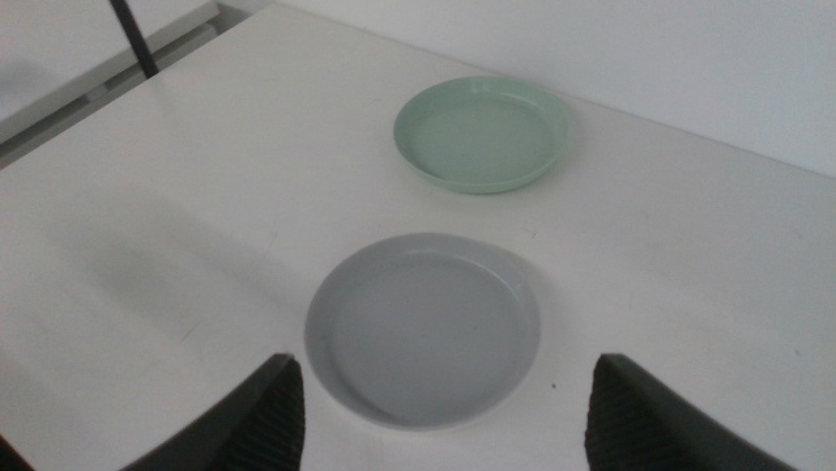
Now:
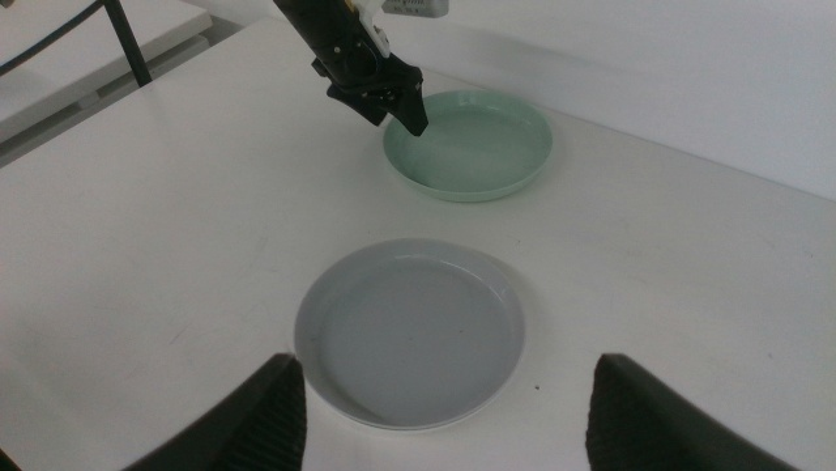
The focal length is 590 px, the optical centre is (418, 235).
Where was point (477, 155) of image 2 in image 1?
[490, 144]
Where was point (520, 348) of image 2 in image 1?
[536, 346]
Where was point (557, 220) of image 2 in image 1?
[573, 211]
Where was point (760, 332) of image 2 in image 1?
[786, 327]
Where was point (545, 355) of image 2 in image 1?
[562, 352]
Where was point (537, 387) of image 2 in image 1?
[554, 386]
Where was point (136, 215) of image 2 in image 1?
[145, 210]
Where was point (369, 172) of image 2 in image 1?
[379, 163]
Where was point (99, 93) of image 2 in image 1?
[107, 85]
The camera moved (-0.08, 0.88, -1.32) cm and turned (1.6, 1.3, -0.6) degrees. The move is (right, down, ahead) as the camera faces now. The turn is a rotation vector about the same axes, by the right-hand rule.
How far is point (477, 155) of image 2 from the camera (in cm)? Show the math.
Same point in image 1: (490, 144)
Lens distortion: small
Without the rotation = (490, 144) rotated by (-1.6, -1.3, 0.6) degrees = (477, 162)
Parallax in y = 162 - 155 = 7 px, too small to triangulate
Depth ~ 63.1 cm
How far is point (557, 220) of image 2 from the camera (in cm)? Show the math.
Same point in image 1: (573, 211)
Lens distortion: small
Without the rotation = (573, 211) rotated by (-1.6, -1.3, 0.6) degrees = (559, 229)
Parallax in y = 229 - 220 = 9 px, too small to triangulate
Depth ~ 57.8 cm
